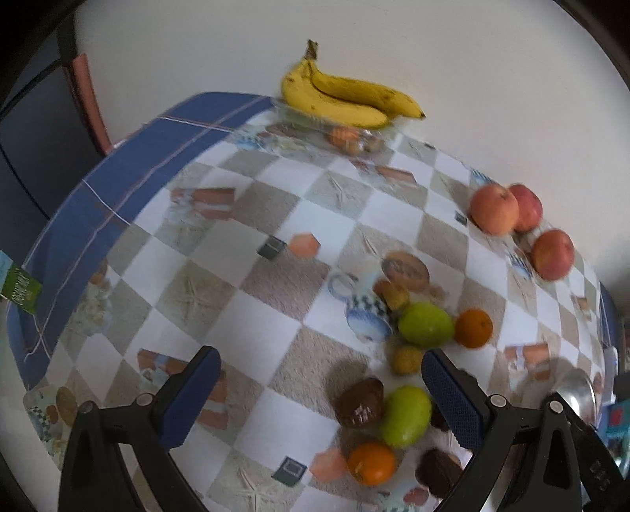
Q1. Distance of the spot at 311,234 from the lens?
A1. ~24.1 centimeters

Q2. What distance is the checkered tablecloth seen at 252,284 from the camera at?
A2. ~21.3 centimeters

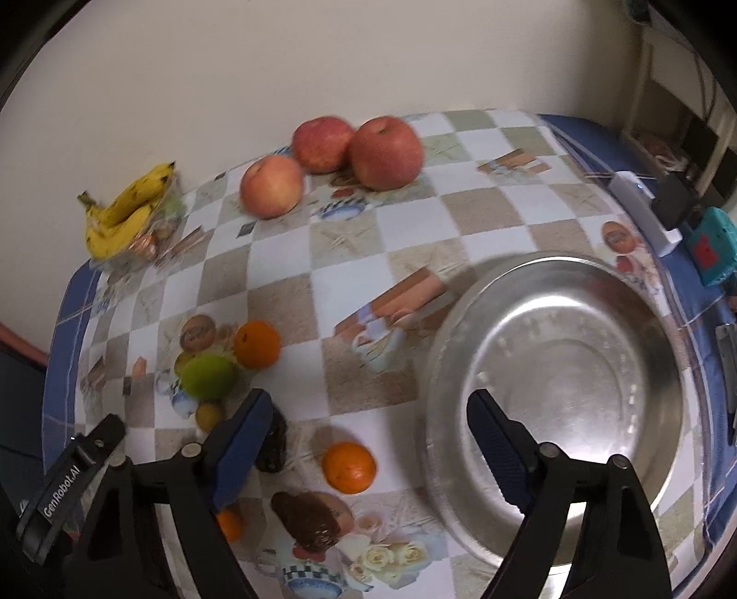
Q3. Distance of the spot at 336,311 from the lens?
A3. ~22.5 centimeters

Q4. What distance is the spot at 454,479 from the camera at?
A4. ~14.8 centimeters

